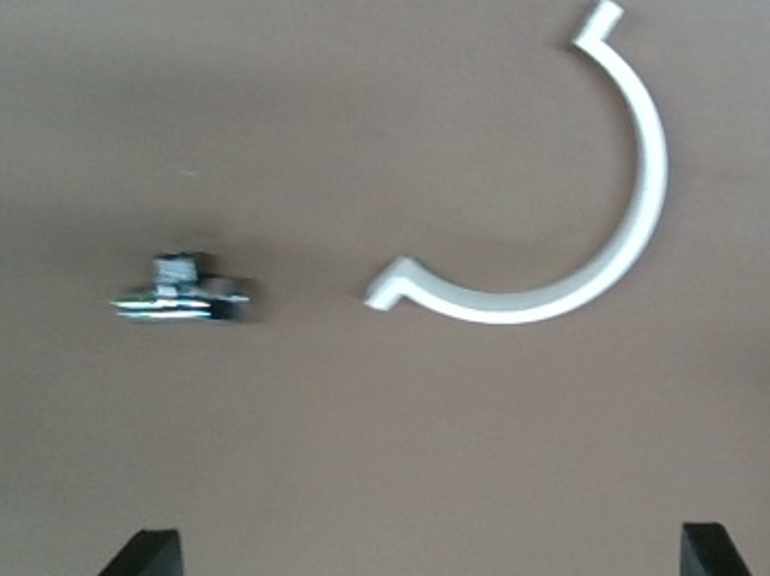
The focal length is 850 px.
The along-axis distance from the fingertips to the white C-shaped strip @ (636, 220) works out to 27.7 cm.
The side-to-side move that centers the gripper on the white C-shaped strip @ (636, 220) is 8.6 cm right.
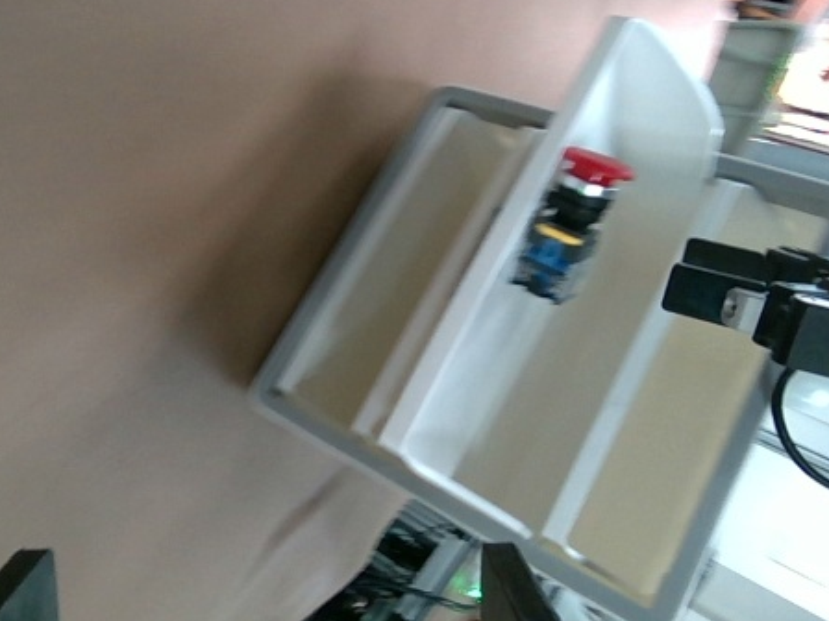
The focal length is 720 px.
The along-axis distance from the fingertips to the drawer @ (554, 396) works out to 27.9 cm.
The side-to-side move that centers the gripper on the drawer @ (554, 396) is 15.6 cm right.
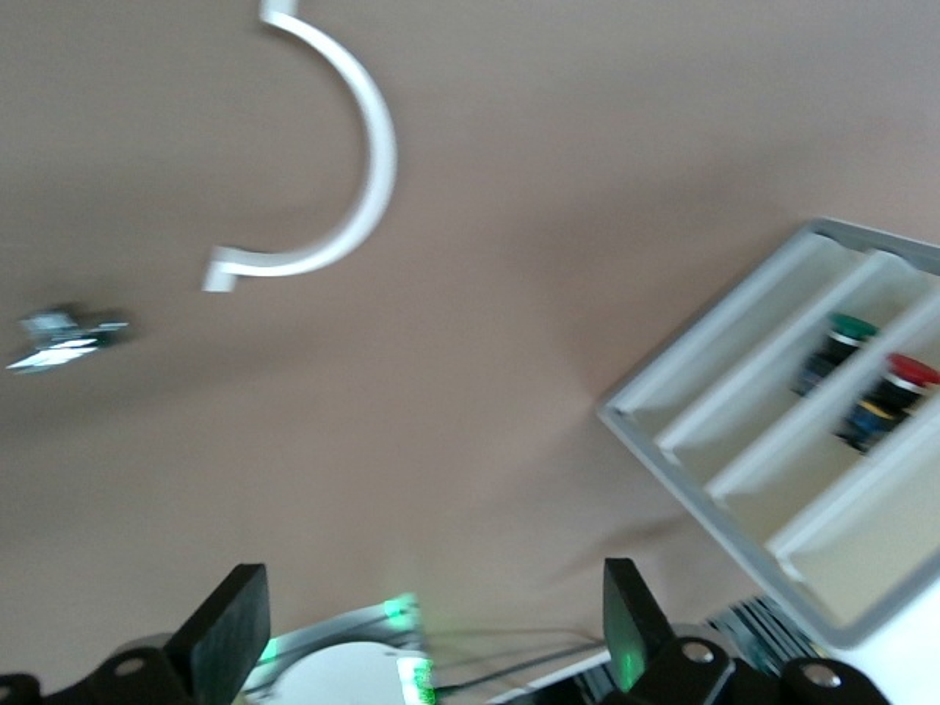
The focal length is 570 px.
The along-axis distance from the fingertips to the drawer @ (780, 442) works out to 26.4 cm.
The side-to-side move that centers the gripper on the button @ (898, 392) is 32.9 cm right.
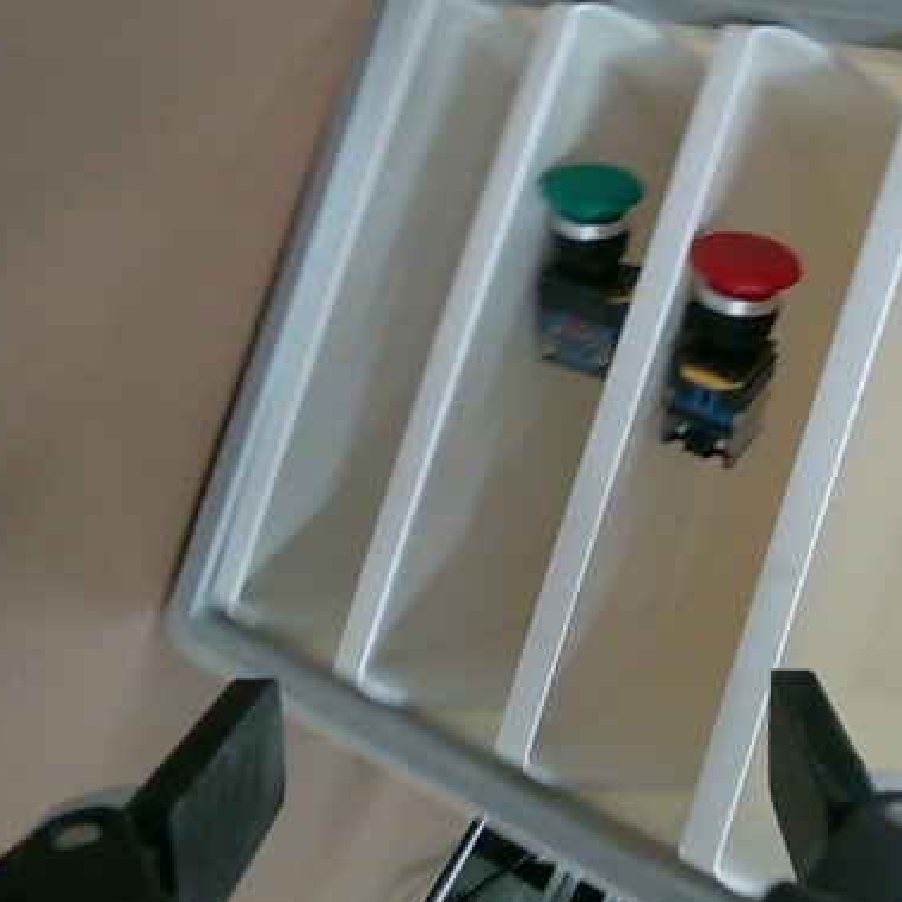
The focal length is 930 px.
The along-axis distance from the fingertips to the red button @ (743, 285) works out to 14.8 cm.
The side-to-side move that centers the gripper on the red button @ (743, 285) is 6.2 cm right.
